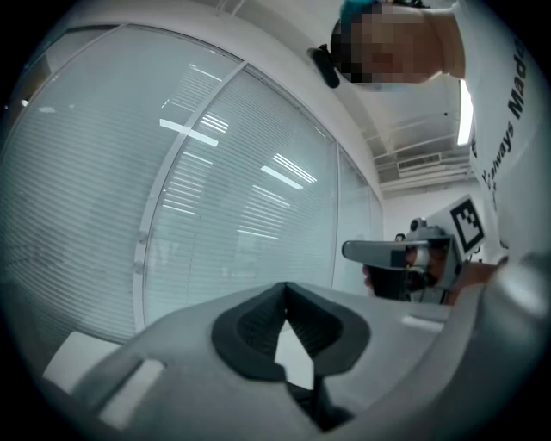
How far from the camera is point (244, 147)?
702mm

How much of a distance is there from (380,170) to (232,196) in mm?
3899

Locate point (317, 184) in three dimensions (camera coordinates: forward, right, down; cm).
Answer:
(108.1, 35.4, -30.6)

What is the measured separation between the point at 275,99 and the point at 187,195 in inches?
42.00

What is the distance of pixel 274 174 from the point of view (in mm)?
820

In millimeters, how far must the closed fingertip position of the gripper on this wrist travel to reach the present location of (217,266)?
575

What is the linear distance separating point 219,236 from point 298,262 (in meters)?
0.57

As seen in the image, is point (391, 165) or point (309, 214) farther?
point (391, 165)

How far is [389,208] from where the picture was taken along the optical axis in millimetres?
2671

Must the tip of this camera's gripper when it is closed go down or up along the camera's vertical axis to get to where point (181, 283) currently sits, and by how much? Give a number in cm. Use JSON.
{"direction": "down", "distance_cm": 22.9}

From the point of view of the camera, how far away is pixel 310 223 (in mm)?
992

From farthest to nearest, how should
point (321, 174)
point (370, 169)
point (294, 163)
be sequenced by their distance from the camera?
point (370, 169) → point (321, 174) → point (294, 163)

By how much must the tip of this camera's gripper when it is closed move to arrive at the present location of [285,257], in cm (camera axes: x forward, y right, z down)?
(71.7, 5.0, 19.0)

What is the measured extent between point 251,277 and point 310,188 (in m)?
0.79

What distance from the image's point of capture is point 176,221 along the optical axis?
1.556 feet

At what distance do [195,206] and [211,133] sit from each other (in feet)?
1.31

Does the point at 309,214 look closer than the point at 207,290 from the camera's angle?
No

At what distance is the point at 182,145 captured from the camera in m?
0.48

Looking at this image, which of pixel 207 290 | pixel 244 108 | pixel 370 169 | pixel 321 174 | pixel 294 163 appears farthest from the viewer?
pixel 370 169

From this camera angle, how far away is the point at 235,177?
2.169 feet

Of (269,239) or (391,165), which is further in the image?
(391,165)

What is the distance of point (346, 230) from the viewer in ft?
4.40

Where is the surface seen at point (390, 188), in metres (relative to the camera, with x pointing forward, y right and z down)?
(2.557, 2.810, -0.782)

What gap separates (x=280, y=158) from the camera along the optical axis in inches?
33.94

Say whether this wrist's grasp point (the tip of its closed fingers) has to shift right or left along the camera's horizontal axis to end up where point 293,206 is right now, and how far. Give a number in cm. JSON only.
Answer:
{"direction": "right", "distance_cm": 10.8}

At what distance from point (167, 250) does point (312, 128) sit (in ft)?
4.91

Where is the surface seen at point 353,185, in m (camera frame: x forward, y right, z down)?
(1.558, 1.025, -0.457)
